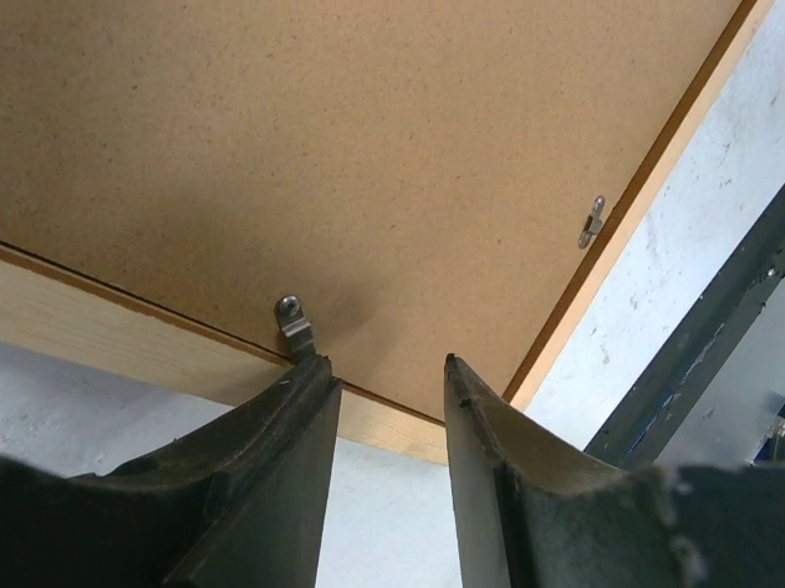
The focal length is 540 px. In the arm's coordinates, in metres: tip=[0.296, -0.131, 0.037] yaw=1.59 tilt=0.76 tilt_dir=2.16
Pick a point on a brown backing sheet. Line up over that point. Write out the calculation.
Brown backing sheet: at (357, 154)
Spot straight below the gripper: (344, 334)
Gap right in the picture ≈ 0.008 m
Gap up in the picture ≈ 0.053 m
Picture right, in the arm's axes = (cos(yaw), sin(yaw)) = (cos(1.59), sin(1.59)) = (-0.019, 1.000)
Picture up, in the arm's axes = (-sin(yaw), cos(yaw)) = (-1.000, -0.019)
Move = gap right × picture right + gap up × picture up = 0.008 × (-0.019, 1.000) + 0.053 × (-1.000, -0.019) = (-0.053, 0.007) m
Target = tip + move = (0.296, -0.131) + (-0.053, 0.007) = (0.243, -0.124) m
Length of the move = √((-0.053)² + 0.007²) = 0.053 m
Lined up before the move (within 0.02 m)? 0.053 ≥ 0.02, so no
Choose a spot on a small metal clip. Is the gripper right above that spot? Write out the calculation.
Small metal clip: at (595, 224)
Spot straight below the gripper: (344, 334)
Gap right in the picture ≈ 0.123 m
Gap up in the picture ≈ 0.009 m
Picture right, in the arm's axes = (cos(yaw), sin(yaw)) = (cos(1.59), sin(1.59)) = (-0.019, 1.000)
Picture up, in the arm's axes = (-sin(yaw), cos(yaw)) = (-1.000, -0.019)
Move = gap right × picture right + gap up × picture up = 0.123 × (-0.019, 1.000) + 0.009 × (-1.000, -0.019) = (-0.011, 0.123) m
Target = tip + move = (0.296, -0.131) + (-0.011, 0.123) = (0.285, -0.008) m
Length of the move = √((-0.011)² + 0.123²) = 0.123 m
Lined up (within 0.02 m)? 0.123 ≥ 0.02, so no
